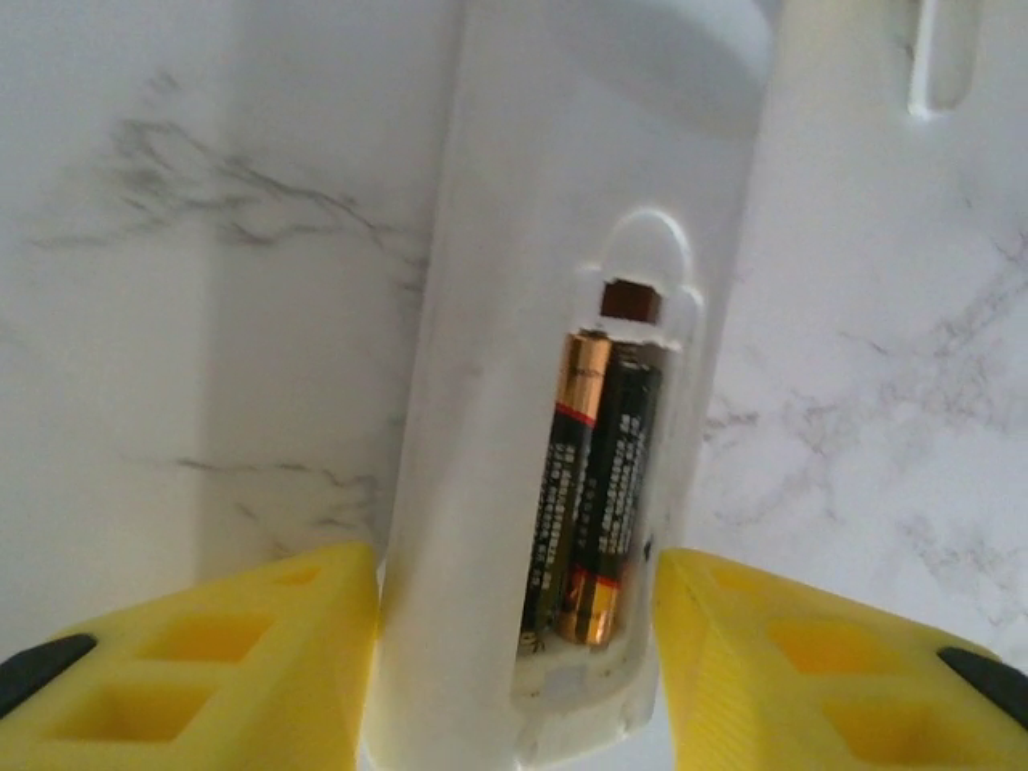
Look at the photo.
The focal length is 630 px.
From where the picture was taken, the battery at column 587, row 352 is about 9 centimetres away.
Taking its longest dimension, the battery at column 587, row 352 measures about 5 centimetres.
